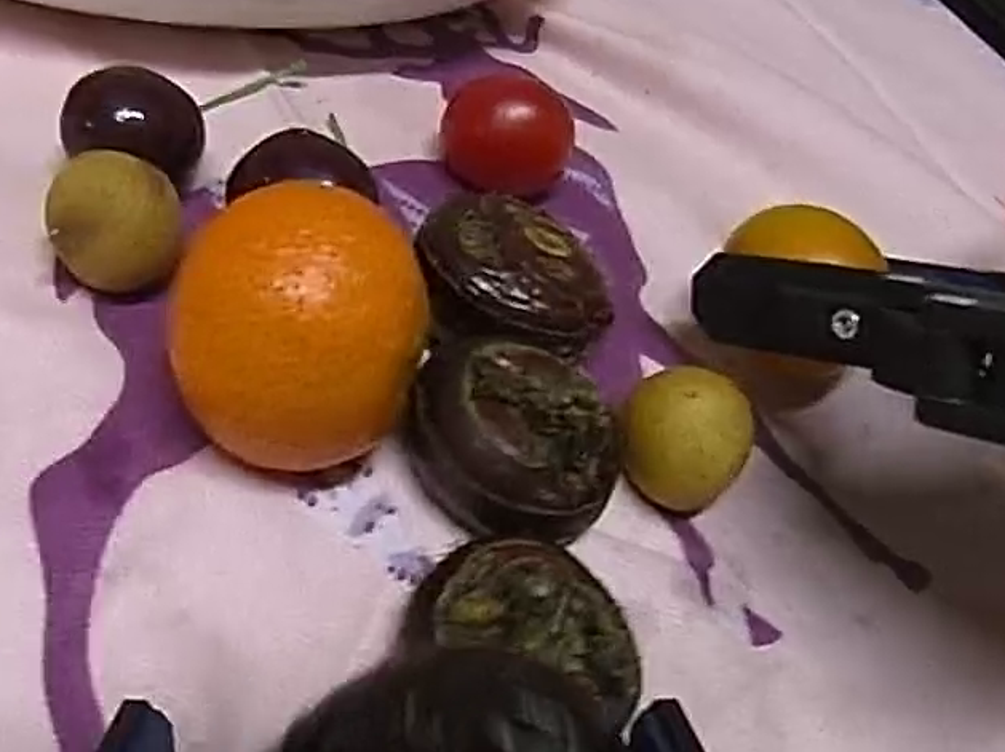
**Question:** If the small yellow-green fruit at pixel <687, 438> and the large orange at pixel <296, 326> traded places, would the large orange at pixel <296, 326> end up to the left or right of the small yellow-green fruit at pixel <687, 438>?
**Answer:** Right

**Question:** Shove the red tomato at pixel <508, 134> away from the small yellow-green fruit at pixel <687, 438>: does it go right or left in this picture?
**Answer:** Left

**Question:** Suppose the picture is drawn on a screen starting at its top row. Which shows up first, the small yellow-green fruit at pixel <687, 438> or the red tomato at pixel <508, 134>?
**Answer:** The red tomato

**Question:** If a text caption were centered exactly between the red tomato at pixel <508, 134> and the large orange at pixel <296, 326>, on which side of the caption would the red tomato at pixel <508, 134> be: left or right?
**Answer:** Right

